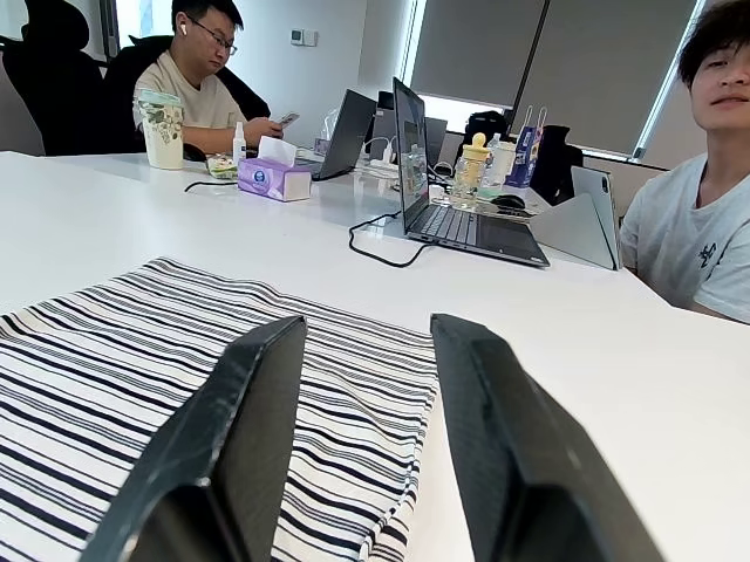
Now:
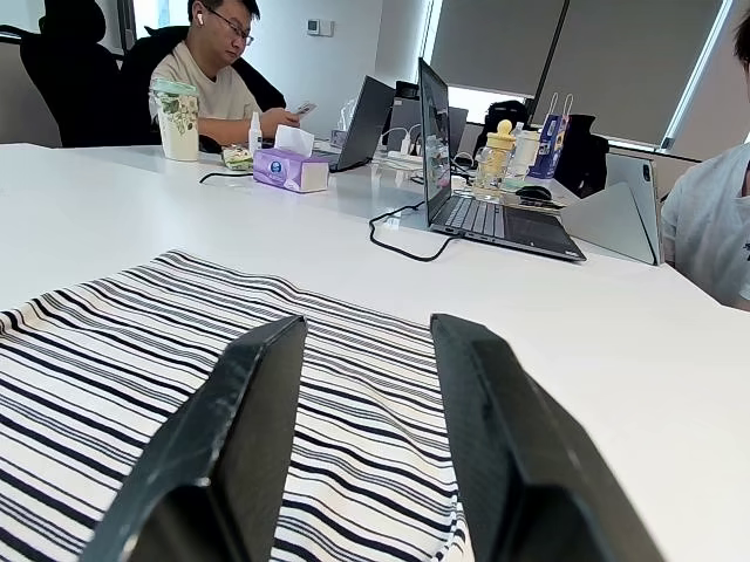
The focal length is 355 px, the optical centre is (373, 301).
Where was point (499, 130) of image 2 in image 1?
[474, 142]
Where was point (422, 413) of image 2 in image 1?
[388, 401]
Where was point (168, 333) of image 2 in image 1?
[158, 333]
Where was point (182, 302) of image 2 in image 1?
[170, 306]
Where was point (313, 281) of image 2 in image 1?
[292, 286]
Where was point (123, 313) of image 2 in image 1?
[116, 316]
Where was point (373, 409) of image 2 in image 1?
[344, 397]
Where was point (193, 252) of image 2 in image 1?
[180, 259]
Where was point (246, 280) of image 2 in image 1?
[230, 285]
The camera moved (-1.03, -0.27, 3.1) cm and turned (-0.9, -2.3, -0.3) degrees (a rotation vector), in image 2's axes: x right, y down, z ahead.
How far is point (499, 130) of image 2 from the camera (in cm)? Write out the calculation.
Match in image 1: (474, 142)
Lens distortion: small
Corrected for the turn = (474, 142) rotated by (0.9, 2.3, 0.3) degrees = (491, 134)
Parallax in x = 491 - 499 = -8 px, too small to triangulate
Depth by eye: about 94.4 cm
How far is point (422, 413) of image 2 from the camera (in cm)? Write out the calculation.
Match in image 1: (388, 401)
Lens distortion: small
Corrected for the turn = (388, 401) rotated by (0.9, 2.3, 0.3) degrees = (402, 395)
Parallax in x = 402 - 422 = -20 px
Pixels from centre = 402 - 373 = 29 px
Depth = (focal length * move right - pixels from centre * move ahead) / parallax = (355 * (-1.03) - 29 * 3.1) / (-20) = (-365.65 - 89.9) / (-20) = -455.55 / (-20) = 22.8 cm
